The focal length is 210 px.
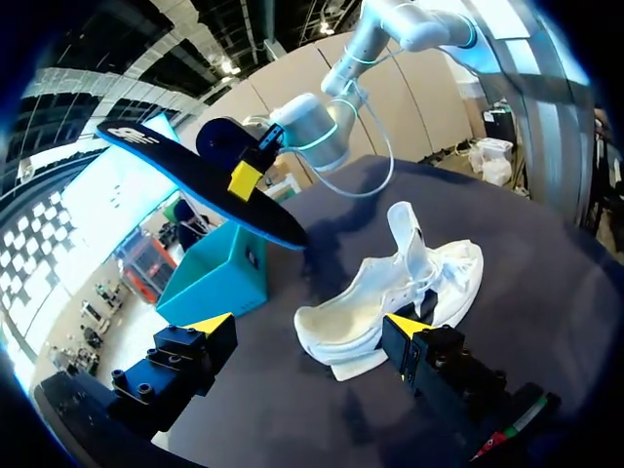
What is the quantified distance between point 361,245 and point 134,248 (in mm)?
3257

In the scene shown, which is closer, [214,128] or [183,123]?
[214,128]

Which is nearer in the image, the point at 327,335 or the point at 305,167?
the point at 327,335

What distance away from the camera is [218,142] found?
0.23m

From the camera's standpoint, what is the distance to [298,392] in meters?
0.25

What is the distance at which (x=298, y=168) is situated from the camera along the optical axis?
7.212 ft

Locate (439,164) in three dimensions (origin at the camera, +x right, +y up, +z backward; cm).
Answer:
(162.8, 94.0, -210.5)

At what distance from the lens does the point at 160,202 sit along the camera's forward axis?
117.1 centimetres

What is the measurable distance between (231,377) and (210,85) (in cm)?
752.7

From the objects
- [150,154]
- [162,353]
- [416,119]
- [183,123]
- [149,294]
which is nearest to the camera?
[162,353]

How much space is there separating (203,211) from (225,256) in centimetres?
177.6

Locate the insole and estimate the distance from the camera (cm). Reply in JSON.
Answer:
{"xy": [185, 180], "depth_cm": 13.0}

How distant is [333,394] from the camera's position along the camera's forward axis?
0.744 feet

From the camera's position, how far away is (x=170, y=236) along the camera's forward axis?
5.66 m

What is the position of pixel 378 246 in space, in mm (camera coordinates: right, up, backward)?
(150, -16, -434)

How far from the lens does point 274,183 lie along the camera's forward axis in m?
1.81

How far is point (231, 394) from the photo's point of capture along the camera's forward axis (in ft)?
0.94

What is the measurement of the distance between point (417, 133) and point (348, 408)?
8.821 feet
